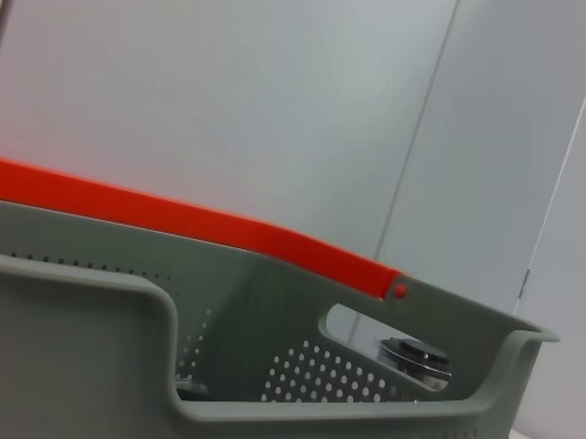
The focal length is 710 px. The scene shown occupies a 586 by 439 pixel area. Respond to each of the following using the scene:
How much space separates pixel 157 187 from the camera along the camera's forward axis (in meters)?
0.50

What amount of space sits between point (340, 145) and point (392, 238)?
0.14 m

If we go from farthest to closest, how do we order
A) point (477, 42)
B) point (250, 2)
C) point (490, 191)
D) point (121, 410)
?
point (490, 191) > point (477, 42) > point (250, 2) > point (121, 410)

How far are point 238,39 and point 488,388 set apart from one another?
12.10 inches

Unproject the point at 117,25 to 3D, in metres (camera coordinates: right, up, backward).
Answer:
(-0.111, 0.123, -0.451)

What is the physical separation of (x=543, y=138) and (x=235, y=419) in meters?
0.80

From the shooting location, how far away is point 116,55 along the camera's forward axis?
0.46m

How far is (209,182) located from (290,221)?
10.0 cm

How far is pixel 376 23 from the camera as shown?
621 millimetres

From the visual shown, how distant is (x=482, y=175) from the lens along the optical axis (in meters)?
0.83

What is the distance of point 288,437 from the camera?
248mm

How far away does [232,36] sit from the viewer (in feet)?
1.69

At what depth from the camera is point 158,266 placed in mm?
496

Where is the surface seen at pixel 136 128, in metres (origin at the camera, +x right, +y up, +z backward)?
(-0.105, 0.061, -0.479)

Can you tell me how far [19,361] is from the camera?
0.18 meters

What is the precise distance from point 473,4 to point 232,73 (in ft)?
1.03

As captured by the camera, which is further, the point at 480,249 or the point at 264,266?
the point at 480,249

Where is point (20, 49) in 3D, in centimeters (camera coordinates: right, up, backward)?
(-15.8, 9.8, -41.4)

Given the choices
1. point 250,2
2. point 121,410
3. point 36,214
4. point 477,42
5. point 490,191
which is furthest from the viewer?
point 490,191

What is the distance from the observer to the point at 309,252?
53.8 cm

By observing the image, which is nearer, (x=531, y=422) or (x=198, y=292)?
(x=198, y=292)

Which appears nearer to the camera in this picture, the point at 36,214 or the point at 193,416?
the point at 193,416

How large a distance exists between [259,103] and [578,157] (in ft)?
1.97
